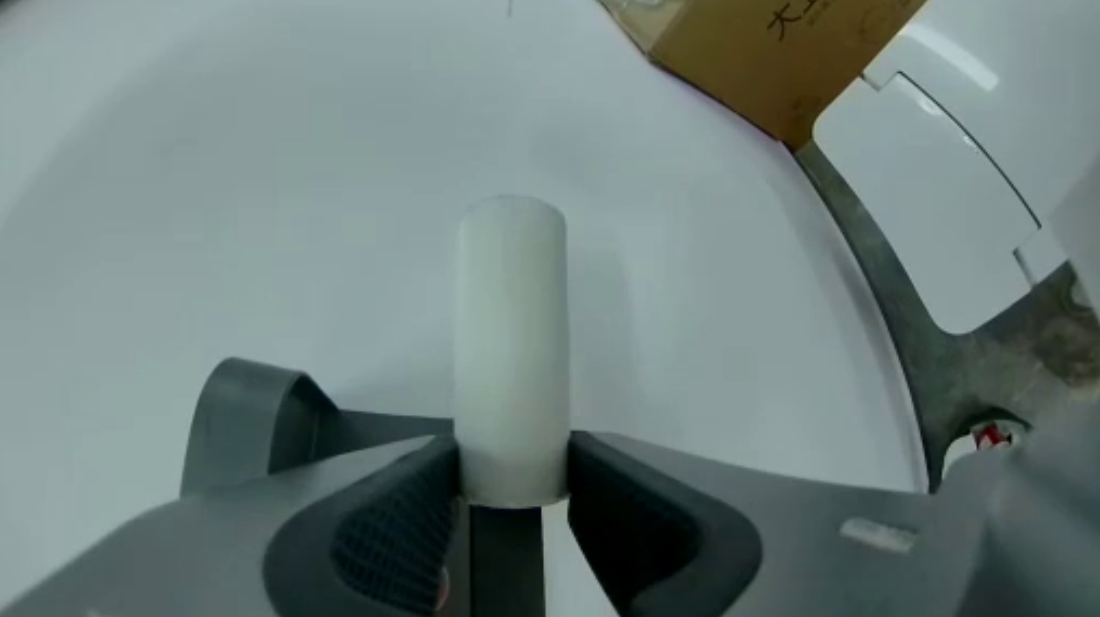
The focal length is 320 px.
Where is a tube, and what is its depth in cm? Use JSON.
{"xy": [509, 369], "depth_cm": 9.5}
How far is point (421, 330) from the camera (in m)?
0.174
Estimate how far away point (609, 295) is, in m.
0.245
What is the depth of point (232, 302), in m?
0.137
